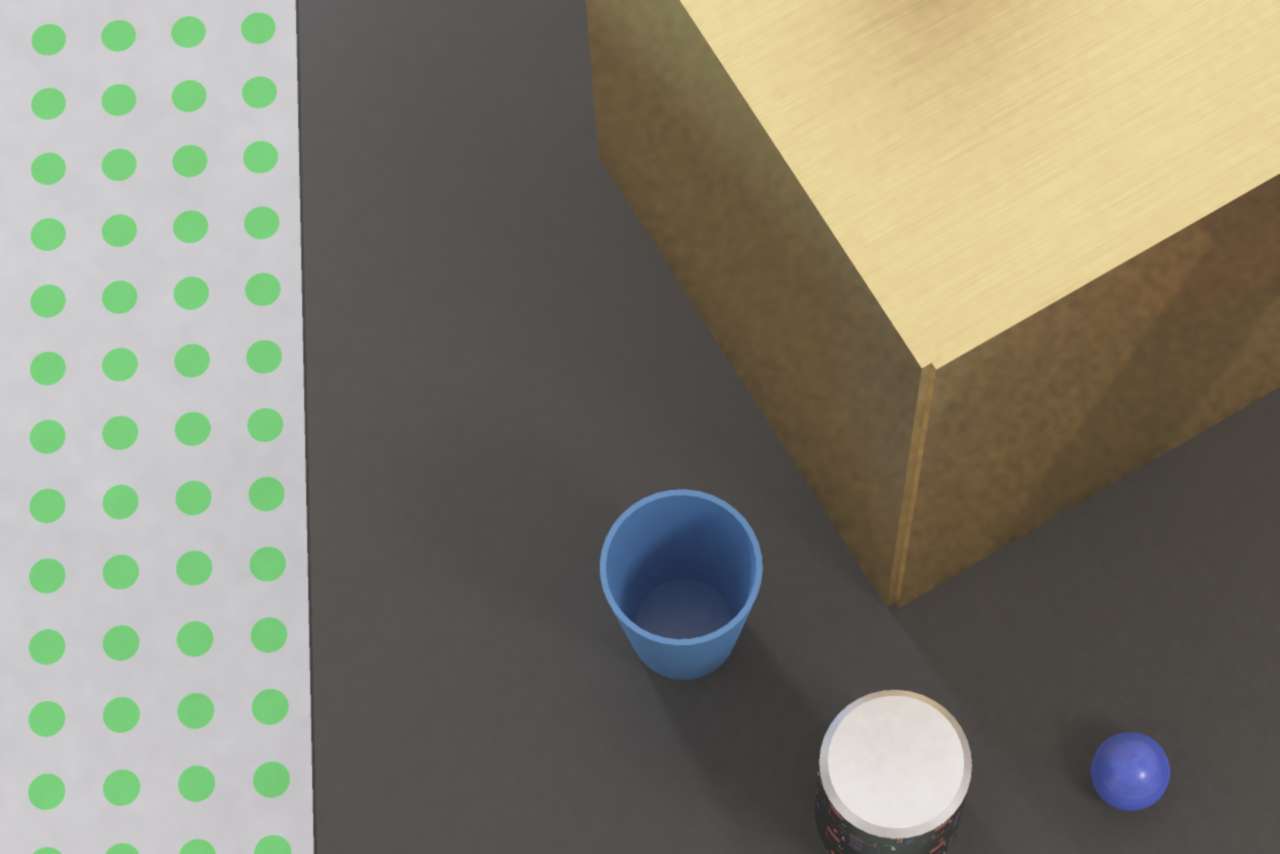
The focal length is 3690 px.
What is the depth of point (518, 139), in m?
2.021
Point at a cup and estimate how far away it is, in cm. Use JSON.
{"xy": [681, 579], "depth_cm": 193.3}
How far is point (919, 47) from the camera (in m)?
1.629
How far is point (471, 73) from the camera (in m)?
2.034
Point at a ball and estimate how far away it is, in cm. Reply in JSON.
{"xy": [1130, 771], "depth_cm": 185.9}
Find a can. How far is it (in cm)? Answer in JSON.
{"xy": [892, 777], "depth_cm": 178.8}
